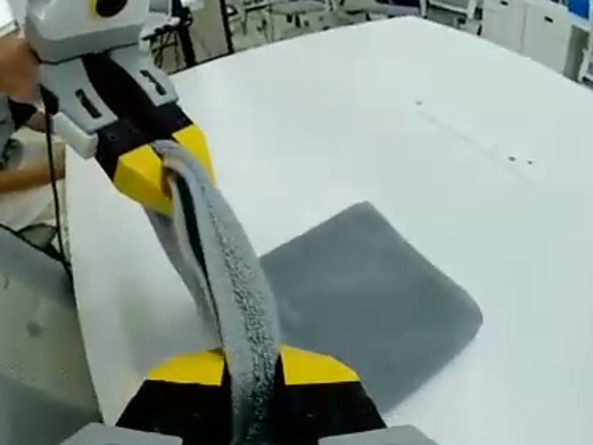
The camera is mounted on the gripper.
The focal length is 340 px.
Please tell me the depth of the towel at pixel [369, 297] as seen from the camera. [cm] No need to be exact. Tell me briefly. The towel at pixel [369, 297] has a depth from the camera of 31 centimeters.
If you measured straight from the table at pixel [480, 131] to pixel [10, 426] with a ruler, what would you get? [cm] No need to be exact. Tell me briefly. Taking depth into account, the table at pixel [480, 131] and pixel [10, 426] are 71 centimeters apart.
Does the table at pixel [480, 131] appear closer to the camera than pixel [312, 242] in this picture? no
